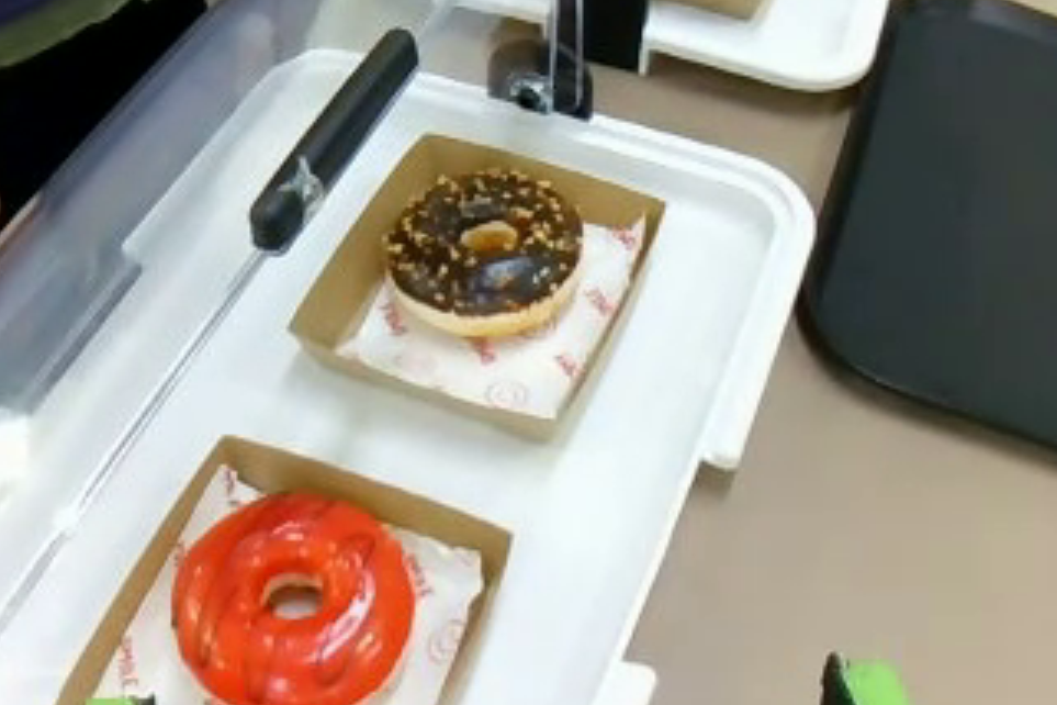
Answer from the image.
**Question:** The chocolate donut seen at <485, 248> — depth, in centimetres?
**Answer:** 55.2 centimetres.

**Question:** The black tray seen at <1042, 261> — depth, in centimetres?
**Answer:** 56.6 centimetres.

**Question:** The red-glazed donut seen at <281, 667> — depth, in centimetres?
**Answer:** 41.8 centimetres.

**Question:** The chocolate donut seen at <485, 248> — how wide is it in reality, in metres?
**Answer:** I'd say 0.090 metres.

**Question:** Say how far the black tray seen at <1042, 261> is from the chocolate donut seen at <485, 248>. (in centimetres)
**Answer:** ~29.8 centimetres

